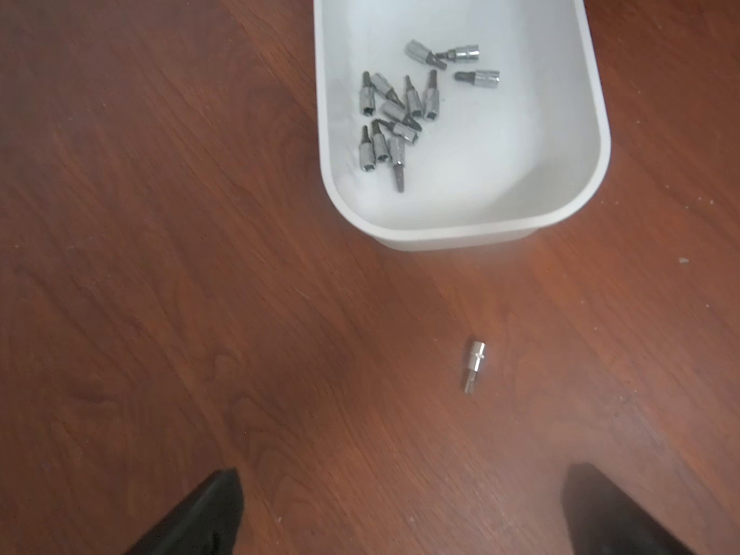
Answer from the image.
### How far is the shallow white plastic storage box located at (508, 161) from the fingertips, broken down into sideways, up-down and forward-back? No need to be exact.
Right by 78 mm, up by 33 mm, forward by 219 mm.

